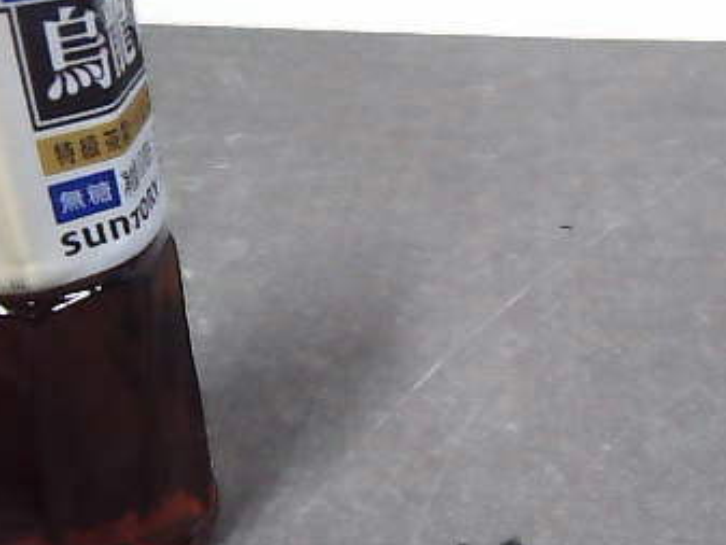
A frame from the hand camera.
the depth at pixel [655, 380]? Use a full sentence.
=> The distance from the camera to pixel [655, 380] comes out to 33.7cm.
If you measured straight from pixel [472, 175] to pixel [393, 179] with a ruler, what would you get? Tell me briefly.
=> Taking depth into account, pixel [472, 175] and pixel [393, 179] are 4.0cm apart.
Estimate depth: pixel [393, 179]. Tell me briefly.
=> Measured from the camera, pixel [393, 179] is 48.2cm away.
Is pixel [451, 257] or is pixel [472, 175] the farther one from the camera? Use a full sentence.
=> Of the pair pixel [451, 257] and pixel [472, 175], the one farther out is pixel [472, 175].
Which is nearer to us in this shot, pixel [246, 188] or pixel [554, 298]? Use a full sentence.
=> Between pixel [246, 188] and pixel [554, 298], the one more in the foreground is pixel [554, 298].
